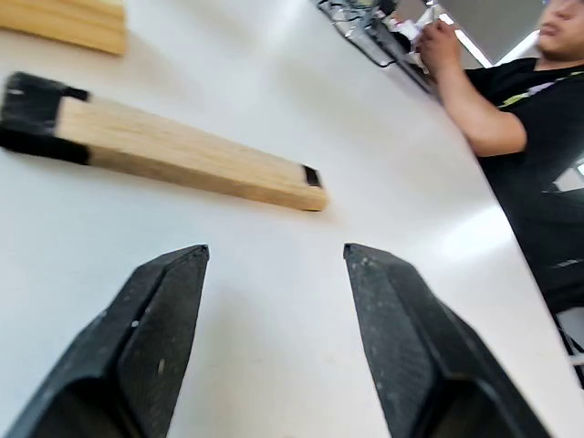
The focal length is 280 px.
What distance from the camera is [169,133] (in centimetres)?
12.6

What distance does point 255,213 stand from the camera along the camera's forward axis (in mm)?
149

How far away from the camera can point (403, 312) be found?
0.062 metres

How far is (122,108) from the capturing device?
0.392ft

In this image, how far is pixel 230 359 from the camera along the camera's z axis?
0.103 m

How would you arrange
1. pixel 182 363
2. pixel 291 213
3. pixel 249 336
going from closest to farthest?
pixel 182 363 < pixel 249 336 < pixel 291 213

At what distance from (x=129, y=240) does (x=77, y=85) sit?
8.2 centimetres

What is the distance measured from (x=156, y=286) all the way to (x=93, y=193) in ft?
0.215

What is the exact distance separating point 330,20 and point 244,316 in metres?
0.535

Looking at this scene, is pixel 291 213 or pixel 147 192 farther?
pixel 291 213

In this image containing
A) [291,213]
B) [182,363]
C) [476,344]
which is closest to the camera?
[476,344]

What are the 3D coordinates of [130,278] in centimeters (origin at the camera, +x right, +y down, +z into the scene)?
(-3.8, 1.1, 6.9)

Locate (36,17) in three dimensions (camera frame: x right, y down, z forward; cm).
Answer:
(-11.2, -9.8, 12.0)

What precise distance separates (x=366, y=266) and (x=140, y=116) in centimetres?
11.5

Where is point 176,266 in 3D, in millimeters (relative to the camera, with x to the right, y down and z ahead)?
(-30, 9, 76)

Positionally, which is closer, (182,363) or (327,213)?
(182,363)

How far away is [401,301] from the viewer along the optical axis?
2.49 inches

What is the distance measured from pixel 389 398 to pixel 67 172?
0.433 feet

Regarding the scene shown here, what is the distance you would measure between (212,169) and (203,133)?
0.021m

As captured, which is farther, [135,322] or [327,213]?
[327,213]

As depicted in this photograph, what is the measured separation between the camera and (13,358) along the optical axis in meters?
0.074

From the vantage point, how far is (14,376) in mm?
73

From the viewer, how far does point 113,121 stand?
0.114 metres
